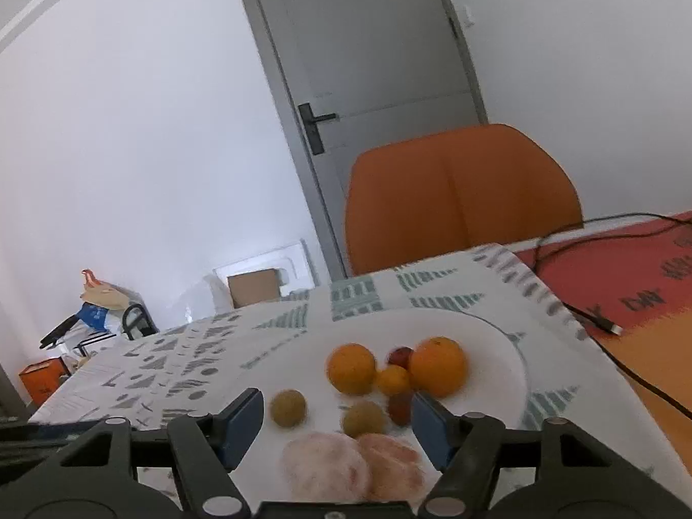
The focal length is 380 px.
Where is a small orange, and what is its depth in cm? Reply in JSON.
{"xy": [350, 365], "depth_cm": 27.3}
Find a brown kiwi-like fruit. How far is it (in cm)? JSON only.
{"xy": [365, 416], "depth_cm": 23.0}
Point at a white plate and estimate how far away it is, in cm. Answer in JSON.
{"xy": [495, 391], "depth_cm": 21.0}
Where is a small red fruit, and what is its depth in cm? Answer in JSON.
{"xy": [401, 354], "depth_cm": 27.9}
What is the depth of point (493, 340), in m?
0.24
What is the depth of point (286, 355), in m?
0.31
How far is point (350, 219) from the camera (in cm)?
68.7
